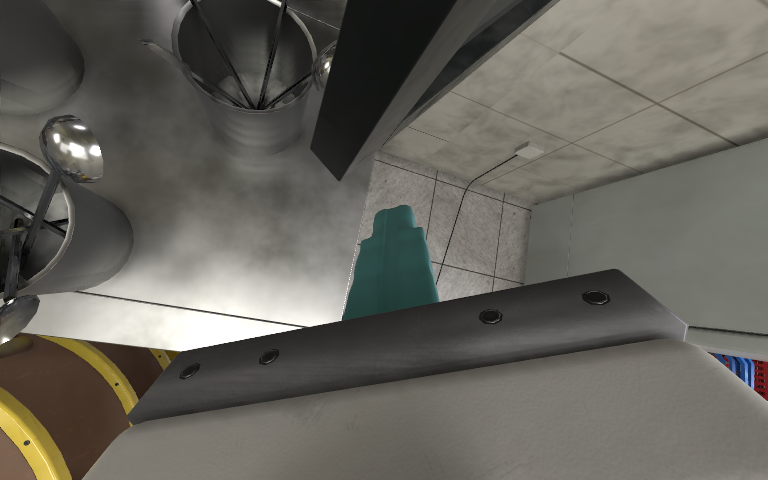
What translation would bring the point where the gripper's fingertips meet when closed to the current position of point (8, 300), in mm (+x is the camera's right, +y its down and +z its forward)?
(-331, 60, 88)

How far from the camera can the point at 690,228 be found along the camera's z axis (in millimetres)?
1040

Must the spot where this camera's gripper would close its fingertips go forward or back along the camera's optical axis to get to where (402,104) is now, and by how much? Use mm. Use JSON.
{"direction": "forward", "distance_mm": 28}

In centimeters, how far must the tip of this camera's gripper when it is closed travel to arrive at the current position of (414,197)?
141.2

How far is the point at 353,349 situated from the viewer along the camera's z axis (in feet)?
0.224

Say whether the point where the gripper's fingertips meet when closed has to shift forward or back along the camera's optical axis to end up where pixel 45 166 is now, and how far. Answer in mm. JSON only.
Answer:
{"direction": "forward", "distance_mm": 131}

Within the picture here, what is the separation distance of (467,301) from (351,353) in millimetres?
28

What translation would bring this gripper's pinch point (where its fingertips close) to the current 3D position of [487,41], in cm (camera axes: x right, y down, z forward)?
(10.0, -19.9, 14.5)

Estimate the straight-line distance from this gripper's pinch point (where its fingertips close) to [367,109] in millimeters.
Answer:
77

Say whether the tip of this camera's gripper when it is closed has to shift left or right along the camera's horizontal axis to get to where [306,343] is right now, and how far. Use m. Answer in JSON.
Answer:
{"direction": "left", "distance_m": 0.026}

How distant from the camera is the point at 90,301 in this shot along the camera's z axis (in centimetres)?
44.4

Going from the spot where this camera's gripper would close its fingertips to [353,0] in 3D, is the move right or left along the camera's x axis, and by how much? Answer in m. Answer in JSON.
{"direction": "left", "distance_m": 0.022}

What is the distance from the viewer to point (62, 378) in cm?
55.9

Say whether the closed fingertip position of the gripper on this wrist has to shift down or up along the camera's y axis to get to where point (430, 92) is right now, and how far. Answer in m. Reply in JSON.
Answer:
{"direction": "up", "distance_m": 0.131}

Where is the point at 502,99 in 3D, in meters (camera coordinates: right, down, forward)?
(0.385, -0.456, 1.031)

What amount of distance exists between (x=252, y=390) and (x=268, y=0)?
50.2 cm

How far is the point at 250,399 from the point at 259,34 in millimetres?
549

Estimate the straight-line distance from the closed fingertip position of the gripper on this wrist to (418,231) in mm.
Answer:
46

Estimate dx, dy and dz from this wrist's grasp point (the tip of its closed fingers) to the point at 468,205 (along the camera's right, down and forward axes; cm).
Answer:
(43.7, -17.4, 148.7)

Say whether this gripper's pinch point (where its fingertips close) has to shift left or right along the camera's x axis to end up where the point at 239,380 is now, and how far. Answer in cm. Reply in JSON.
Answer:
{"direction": "left", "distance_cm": 3.9}
